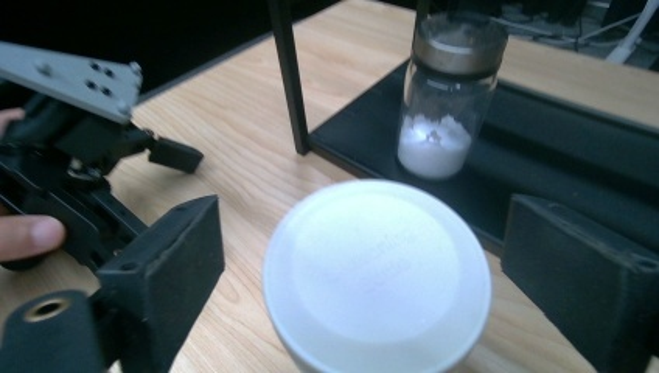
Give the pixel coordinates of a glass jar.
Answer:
[446, 100]

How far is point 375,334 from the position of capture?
7.1cm

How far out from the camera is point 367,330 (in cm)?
7.2

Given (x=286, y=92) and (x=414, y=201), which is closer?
(x=414, y=201)

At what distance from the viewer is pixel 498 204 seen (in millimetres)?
247

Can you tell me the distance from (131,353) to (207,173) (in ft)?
0.853

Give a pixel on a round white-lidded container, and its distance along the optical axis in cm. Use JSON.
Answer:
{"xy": [376, 269], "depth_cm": 8.1}

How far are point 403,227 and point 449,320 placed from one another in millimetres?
25

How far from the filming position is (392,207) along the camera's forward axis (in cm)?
9.4

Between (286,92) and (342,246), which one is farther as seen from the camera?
(286,92)

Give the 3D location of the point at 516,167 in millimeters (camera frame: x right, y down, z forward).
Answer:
(152, -16, 272)

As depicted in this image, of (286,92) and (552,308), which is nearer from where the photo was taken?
(552,308)

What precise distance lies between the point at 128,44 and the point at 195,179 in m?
0.945

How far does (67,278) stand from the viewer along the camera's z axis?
9.43 inches

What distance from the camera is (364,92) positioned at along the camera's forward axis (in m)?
0.357

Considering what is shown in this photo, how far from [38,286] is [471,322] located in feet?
0.953

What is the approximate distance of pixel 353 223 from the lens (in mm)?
91

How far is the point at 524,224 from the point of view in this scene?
87 millimetres

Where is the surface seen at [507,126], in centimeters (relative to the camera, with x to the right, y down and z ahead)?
(16.3, -5.5, 30.7)
